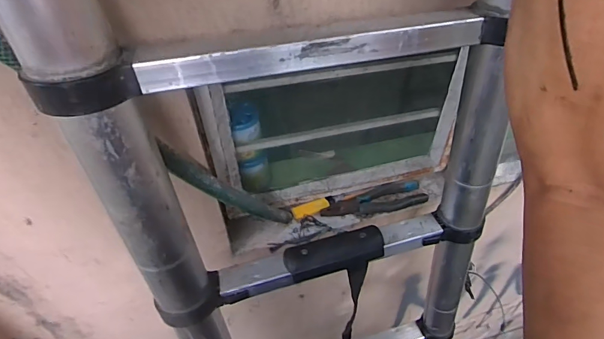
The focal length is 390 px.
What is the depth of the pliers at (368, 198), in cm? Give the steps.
Edge pixels: (321, 215), (423, 193)
Real size across the line of sight ≈ 19.5 cm
Size in the image = √((423 − 321)² + (215 − 193)²) = 104 px
Distance from the camera = focal length × real size ÷ size in the image = 390 × 19.5 ÷ 104 = 73.1 cm
